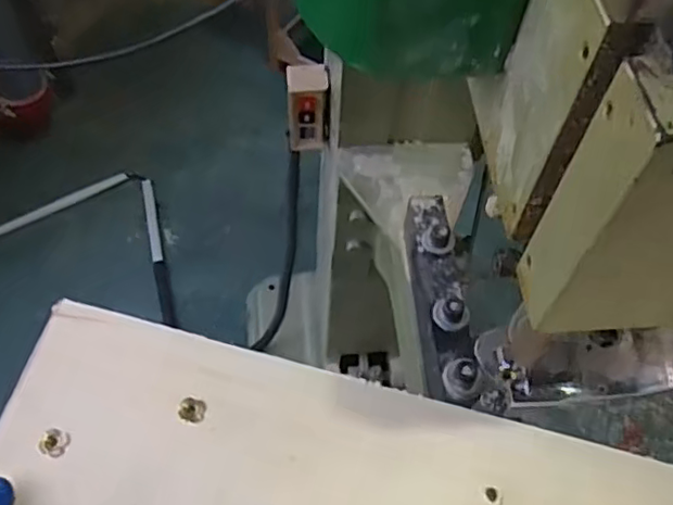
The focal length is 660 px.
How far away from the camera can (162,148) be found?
1945 mm

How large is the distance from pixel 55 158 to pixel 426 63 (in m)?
1.738

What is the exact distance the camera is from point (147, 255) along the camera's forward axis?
65.52 inches

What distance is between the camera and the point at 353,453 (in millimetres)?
423

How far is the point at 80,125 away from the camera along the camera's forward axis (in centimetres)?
183.7

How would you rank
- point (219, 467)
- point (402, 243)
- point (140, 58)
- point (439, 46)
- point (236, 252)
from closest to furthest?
point (439, 46) < point (219, 467) < point (402, 243) < point (236, 252) < point (140, 58)

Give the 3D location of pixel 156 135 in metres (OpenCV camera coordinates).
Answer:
(-0.528, -0.344, 1.939)

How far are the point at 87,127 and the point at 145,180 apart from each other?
0.791 feet

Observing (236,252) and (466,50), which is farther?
(236,252)

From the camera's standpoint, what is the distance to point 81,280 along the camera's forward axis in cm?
161.4

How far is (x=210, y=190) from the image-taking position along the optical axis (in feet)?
6.079

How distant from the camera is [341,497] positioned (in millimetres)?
411

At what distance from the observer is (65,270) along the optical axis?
1624 mm

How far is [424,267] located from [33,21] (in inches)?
62.22

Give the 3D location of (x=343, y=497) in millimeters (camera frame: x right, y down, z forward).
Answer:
(4, 152, 412)

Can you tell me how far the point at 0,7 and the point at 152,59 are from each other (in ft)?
1.314

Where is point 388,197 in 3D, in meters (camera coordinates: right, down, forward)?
(0.058, -0.062, 0.743)

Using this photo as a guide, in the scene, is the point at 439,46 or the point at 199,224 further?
the point at 199,224

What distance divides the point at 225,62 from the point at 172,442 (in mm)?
1693

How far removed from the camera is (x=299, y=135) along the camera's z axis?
33.60 inches

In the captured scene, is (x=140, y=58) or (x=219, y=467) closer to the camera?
(x=219, y=467)

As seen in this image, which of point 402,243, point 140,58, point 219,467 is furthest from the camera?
point 140,58

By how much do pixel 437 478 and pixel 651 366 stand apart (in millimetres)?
149
